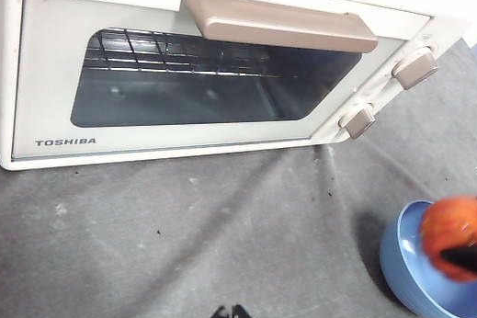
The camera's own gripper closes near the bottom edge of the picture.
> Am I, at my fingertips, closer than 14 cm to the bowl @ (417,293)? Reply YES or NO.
NO
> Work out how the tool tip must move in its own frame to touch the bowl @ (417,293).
right: 18.3 cm, then down: 14.2 cm, then forward: 24.5 cm
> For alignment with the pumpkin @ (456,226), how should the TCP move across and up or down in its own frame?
right: 18.9 cm, then down: 5.8 cm
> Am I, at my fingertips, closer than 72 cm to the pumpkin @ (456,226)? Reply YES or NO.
YES
